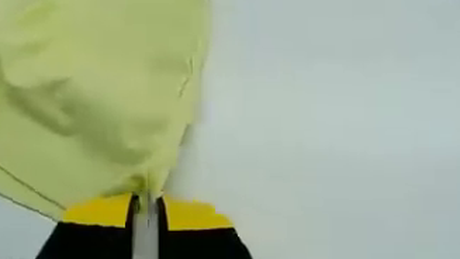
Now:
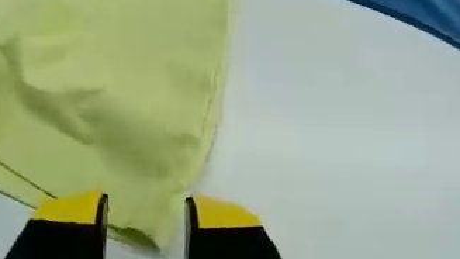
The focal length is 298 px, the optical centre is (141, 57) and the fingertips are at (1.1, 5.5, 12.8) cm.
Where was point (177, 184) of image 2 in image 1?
[152, 170]
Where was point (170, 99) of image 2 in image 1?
[146, 83]
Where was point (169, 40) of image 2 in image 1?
[145, 21]
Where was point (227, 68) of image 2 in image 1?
[207, 42]
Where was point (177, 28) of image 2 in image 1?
[155, 8]
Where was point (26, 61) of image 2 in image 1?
[5, 59]
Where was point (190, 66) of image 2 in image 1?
[167, 47]
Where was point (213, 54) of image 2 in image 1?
[190, 30]
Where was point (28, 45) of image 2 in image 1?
[7, 44]
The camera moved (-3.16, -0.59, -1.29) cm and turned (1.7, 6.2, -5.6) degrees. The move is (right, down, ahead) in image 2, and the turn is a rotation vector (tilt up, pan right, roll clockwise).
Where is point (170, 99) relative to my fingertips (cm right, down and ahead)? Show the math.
In image 1: (146, 83)
Lens distortion: small
Without the rotation = (146, 83) rotated by (-1.7, -6.2, 5.6) degrees = (111, 91)
Shift in x = 111 − 170 = -59 px
Pixels from centre = 111 − 141 = -30 px
Depth = (focal length × move right − pixels from centre × move ahead) / shift = (298 × (-3.16) − (-30) × (-1.29)) / (-59) = (-941.68 − 38.7) / (-59) = -980.38 / (-59) = 16.6 cm
Right of the camera = (x − centre x) × depth / focal length = (170 − 141) × 16.6 / 298 = 1.6 cm
Down from the camera = (y − centre y) × depth / focal length = (99 − 57) × 16.6 / 298 = 2.3 cm
Offset = (right, down, depth) − fingertips = (1.6, 2.3, 16.6) − (1.1, 5.5, 12.8) = (0.5, -3.2, 3.8) cm
Between the fingers? no
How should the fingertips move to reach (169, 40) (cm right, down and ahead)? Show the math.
In image 1: (145, 21)
Lens distortion: small
Without the rotation = (145, 21) rotated by (-1.7, -6.2, 5.6) degrees = (116, 29)
Shift in x = 116 − 169 = -53 px
Pixels from centre = 116 − 141 = -25 px
Depth = (focal length × move right − pixels from centre × move ahead) / shift = (298 × (-3.16) − (-25) × (-1.29)) / (-53) = (-941.68 − 32.25) / (-53) = -973.93 / (-53) = 18.4 cm
Right of the camera = (x − centre x) × depth / focal length = (169 − 141) × 18.4 / 298 = 1.7 cm
Down from the camera = (y − centre y) × depth / focal length = (40 − 57) × 18.4 / 298 = -1.0 cm
Offset = (right, down, depth) − fingertips = (1.7, -1.0, 18.4) − (1.1, 5.5, 12.8) = (0.6, -6.5, 5.6) cm
Between the fingers? no
